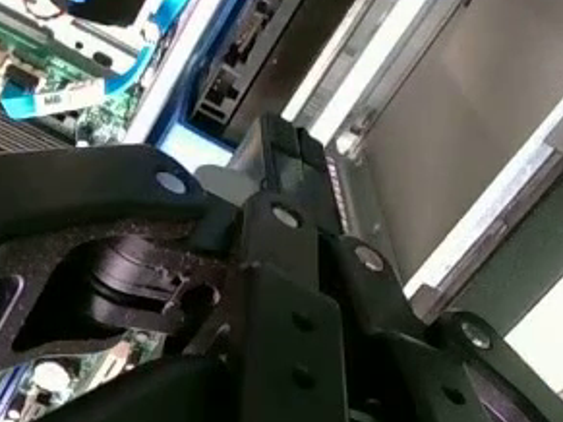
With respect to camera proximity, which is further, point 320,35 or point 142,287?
point 320,35

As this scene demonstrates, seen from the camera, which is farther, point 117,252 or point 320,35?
point 320,35

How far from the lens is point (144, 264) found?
0.109 meters

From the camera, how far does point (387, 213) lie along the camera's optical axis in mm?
286

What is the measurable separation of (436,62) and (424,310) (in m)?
0.147

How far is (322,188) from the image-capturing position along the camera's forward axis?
5.76 inches

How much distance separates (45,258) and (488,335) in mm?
71

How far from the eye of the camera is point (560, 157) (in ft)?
0.574

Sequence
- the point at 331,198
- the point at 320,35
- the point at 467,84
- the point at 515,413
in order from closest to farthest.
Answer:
the point at 515,413 → the point at 331,198 → the point at 320,35 → the point at 467,84

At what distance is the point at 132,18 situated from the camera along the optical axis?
12.9 centimetres

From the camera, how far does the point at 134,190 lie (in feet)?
0.349

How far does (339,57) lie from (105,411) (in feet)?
0.404

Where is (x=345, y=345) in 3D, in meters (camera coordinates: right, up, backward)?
(0.009, -0.020, -0.115)

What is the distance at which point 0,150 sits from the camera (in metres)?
0.330

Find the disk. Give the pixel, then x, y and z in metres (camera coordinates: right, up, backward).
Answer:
(269,16), at (-0.003, 0.044, -0.174)

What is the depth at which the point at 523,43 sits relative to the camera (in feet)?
0.791

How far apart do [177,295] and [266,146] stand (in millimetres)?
45

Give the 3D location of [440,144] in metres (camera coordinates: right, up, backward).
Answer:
(0.055, 0.023, -0.272)
